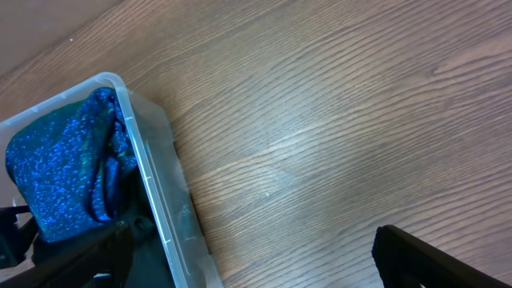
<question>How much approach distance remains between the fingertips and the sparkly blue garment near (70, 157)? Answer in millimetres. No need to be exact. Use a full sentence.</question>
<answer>The fingertips would draw even with the sparkly blue garment near (70, 157) after a forward move of 218 millimeters.</answer>
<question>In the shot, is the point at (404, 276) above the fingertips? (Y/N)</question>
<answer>N.</answer>
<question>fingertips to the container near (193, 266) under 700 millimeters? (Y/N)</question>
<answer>Y</answer>
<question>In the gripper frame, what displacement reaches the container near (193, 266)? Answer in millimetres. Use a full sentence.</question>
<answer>The TCP reaches the container near (193, 266) after a tool-frame translation of 85 millimeters left, 233 millimeters down and 181 millimeters forward.</answer>
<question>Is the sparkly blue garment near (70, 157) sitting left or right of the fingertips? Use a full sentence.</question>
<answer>The sparkly blue garment near (70, 157) lies to the gripper's left.</answer>
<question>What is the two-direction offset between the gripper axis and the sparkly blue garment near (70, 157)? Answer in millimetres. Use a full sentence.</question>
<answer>The in-plane displacement from the gripper axis to the sparkly blue garment near (70, 157) amounts to 236 millimeters left and 82 millimeters down.</answer>
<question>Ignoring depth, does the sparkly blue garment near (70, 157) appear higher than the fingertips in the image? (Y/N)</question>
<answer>Y.</answer>
